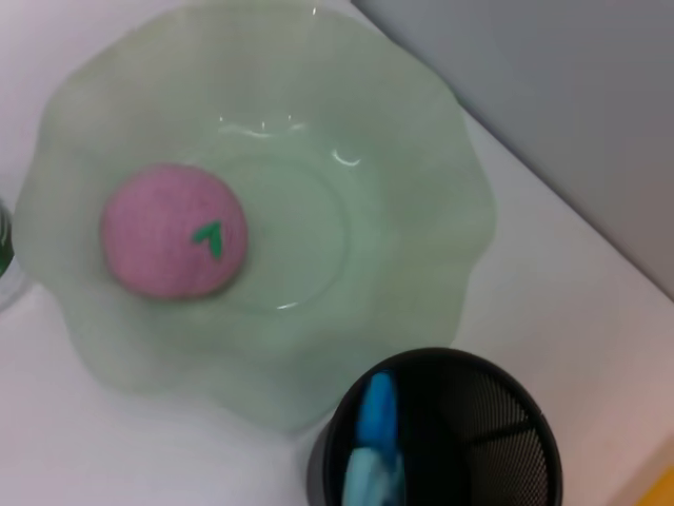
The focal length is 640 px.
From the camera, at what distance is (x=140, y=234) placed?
284 millimetres

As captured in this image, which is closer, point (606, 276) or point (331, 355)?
point (331, 355)

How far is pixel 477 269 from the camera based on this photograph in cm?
36.0

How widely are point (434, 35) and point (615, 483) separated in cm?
26.6

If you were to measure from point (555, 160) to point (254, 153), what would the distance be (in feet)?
0.57

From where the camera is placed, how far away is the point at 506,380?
0.761ft

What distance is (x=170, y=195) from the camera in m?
0.29

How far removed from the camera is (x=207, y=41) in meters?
0.33

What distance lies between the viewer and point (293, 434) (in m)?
0.31

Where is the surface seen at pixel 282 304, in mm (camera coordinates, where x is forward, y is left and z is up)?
(336, 32, -26)

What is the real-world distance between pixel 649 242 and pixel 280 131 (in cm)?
21.5

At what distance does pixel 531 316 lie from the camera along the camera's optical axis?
353 millimetres

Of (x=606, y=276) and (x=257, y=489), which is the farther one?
(x=606, y=276)

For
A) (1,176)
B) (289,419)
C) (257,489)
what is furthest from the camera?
(1,176)

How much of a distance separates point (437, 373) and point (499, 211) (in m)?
0.16

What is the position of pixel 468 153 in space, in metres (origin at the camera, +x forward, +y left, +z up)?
(0.327, -0.063, 0.052)

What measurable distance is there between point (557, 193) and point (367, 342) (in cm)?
15.8

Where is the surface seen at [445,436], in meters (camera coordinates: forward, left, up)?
(0.272, -0.043, -0.077)

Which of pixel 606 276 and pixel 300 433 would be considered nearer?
pixel 300 433

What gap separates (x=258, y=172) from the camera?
0.36 metres

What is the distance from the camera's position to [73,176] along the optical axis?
30.3 cm

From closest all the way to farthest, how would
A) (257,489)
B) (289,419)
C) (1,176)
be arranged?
(289,419), (257,489), (1,176)

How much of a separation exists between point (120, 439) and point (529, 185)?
0.26 meters
